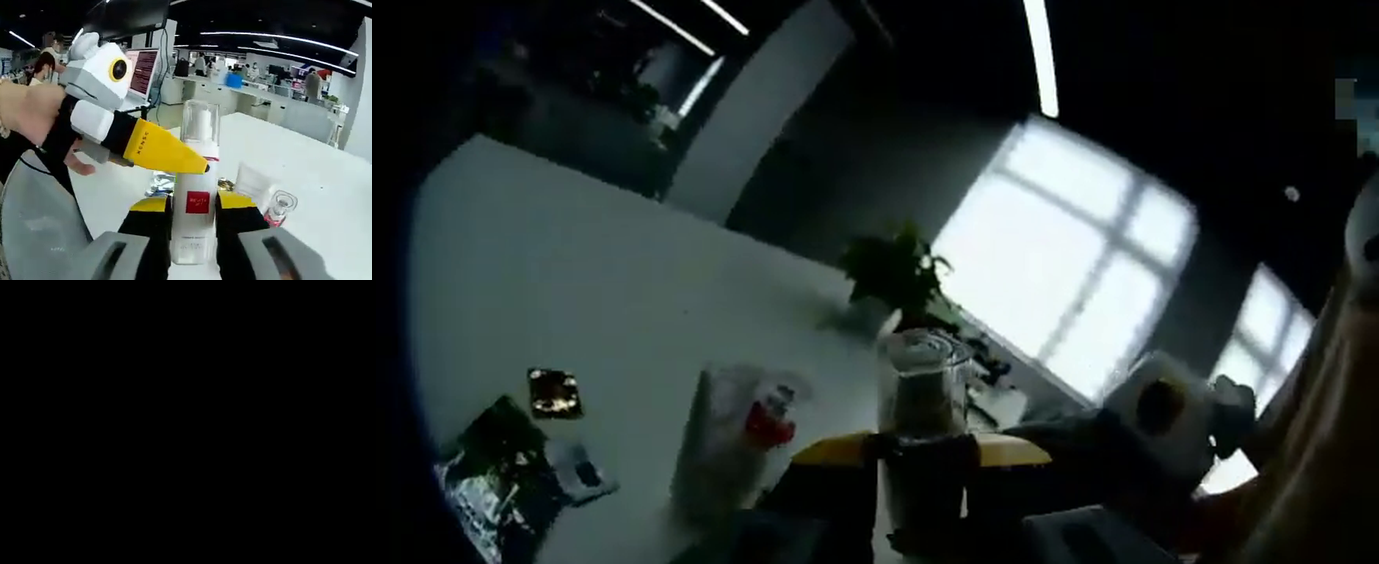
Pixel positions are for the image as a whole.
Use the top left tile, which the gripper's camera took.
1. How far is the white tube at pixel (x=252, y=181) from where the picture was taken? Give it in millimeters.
Approx. 213 millimeters.
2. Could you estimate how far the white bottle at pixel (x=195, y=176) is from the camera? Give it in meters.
Approx. 0.105 meters.
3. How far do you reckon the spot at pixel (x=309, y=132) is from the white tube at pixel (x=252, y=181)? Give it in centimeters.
Approx. 108.9 centimeters.
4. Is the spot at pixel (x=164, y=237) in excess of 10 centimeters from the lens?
No.
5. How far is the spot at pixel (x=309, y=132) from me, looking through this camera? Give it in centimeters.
Approx. 94.0 centimeters.
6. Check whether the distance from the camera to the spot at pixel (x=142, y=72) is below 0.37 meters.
No.
